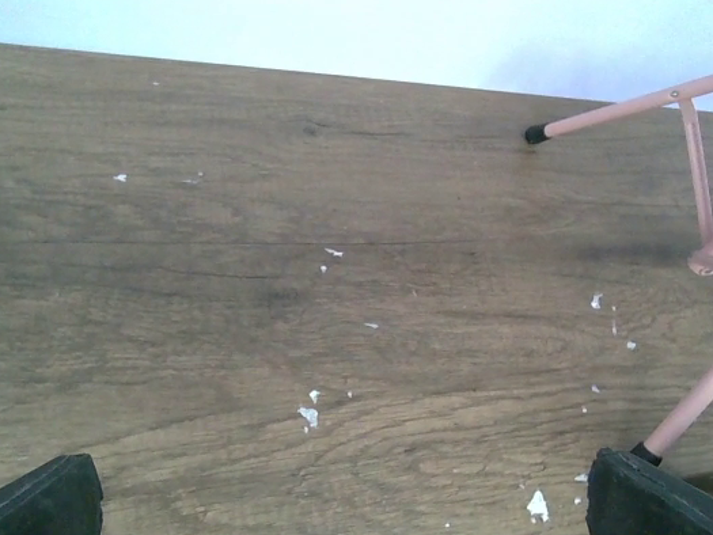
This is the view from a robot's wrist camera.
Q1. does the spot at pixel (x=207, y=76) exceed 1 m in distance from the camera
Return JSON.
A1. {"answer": false}

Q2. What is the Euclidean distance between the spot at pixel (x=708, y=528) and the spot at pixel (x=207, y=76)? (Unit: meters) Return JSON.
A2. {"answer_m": 0.549}

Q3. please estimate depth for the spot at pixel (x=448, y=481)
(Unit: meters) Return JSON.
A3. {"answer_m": 0.346}

